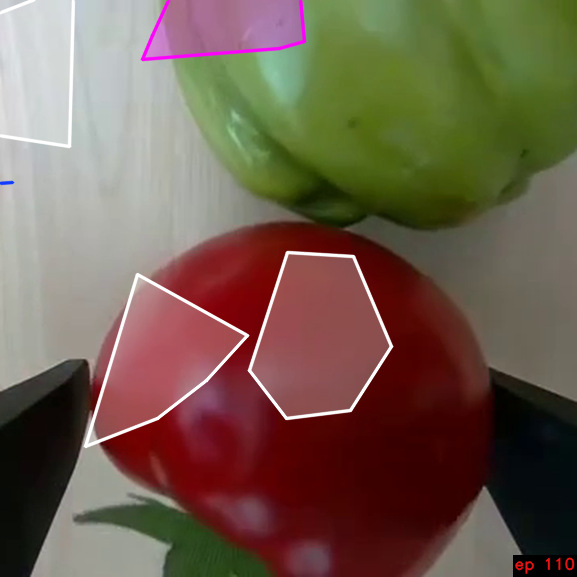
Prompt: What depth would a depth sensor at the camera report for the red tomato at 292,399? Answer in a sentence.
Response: The photo places the red tomato at 292,399 at a depth of 7.2 centimeters.

